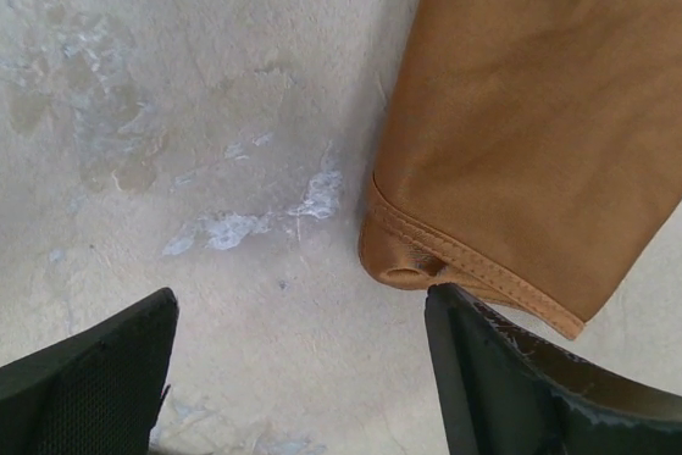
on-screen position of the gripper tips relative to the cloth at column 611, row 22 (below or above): below
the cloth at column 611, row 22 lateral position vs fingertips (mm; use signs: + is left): -83
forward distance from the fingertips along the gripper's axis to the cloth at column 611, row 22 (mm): 52
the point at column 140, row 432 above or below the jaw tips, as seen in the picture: below
